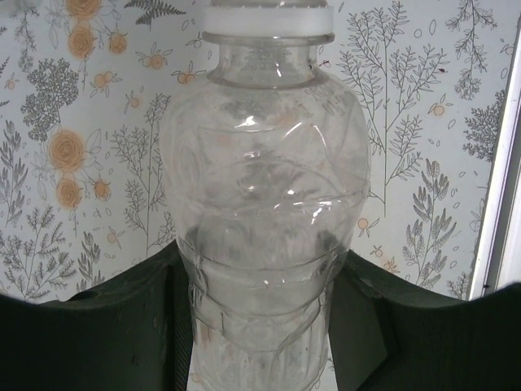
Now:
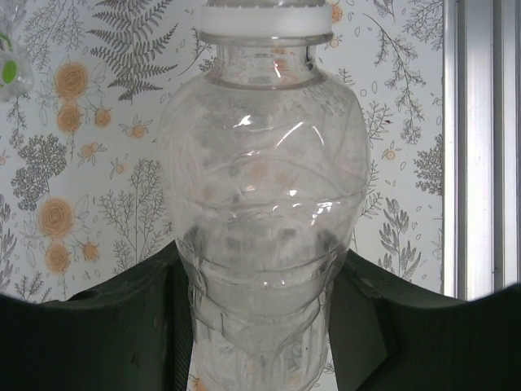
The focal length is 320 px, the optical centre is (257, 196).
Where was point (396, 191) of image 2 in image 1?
[439, 152]
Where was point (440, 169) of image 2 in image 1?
[494, 132]
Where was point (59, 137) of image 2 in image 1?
[71, 62]
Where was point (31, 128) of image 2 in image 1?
[40, 50]
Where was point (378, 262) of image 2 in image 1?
[407, 229]
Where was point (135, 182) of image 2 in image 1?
[151, 119]
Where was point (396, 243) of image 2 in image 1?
[430, 209]
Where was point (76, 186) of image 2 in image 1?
[88, 119]
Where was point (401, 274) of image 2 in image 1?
[431, 243]
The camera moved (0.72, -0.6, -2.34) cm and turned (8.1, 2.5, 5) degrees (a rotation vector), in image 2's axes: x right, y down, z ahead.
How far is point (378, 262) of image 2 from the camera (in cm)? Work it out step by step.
In image 1: (407, 229)
Lens distortion: small
Corrected for the turn = (407, 229) rotated by (-8.1, -2.5, -5) degrees = (398, 262)
Shift in x = 398 - 378 = 20 px
Pixels from centre = 398 - 257 = 141 px
Depth = (focal length × move right - pixels from centre × move ahead) / shift = (320 × 0.72 - 141 × (-2.34)) / 20 = (230.4 - (-329.94)) / 20 = 560.34 / 20 = 28.0 cm
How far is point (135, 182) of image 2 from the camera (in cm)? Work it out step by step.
In image 1: (151, 119)
Lens distortion: small
Corrected for the turn = (151, 119) rotated by (-8.1, -2.5, -5) degrees = (133, 175)
Shift in y = 175 - 182 = -7 px, too small to triangulate
Depth ≈ 32.1 cm
